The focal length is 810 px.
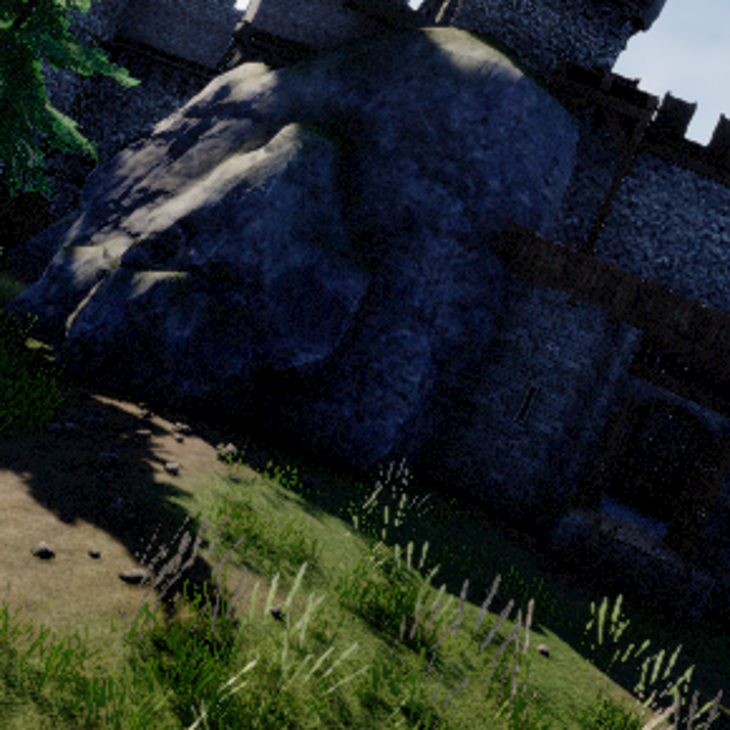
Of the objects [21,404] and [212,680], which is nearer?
[212,680]

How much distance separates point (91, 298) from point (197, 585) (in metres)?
8.69

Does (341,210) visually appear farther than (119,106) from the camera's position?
No

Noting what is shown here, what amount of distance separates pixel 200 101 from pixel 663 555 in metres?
14.4

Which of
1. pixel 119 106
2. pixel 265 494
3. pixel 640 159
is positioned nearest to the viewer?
pixel 265 494

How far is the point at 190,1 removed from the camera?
32.5 meters

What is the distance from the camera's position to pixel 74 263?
17.0m

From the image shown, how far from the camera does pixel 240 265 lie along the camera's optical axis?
1554 cm

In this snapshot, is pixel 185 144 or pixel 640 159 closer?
pixel 185 144

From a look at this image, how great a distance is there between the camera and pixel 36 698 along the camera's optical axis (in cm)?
640

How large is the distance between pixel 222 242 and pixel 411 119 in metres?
5.57

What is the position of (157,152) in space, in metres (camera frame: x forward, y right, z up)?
(18.66, -4.54, 4.89)

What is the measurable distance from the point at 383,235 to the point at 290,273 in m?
2.41

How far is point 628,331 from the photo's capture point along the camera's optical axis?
657 inches

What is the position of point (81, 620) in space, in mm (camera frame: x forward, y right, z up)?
(7586, -2290, -2077)

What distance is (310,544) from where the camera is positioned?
10.9 metres

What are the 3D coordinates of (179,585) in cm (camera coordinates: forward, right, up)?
(863, -172, -208)

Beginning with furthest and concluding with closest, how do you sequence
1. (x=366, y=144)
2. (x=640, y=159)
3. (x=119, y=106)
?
(x=119, y=106)
(x=640, y=159)
(x=366, y=144)

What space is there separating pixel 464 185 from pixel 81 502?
10724mm

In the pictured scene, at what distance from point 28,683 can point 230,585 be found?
8.40 ft

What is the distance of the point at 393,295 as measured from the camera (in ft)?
54.6

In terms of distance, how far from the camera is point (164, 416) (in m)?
14.1

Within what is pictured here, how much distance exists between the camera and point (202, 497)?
36.2 feet
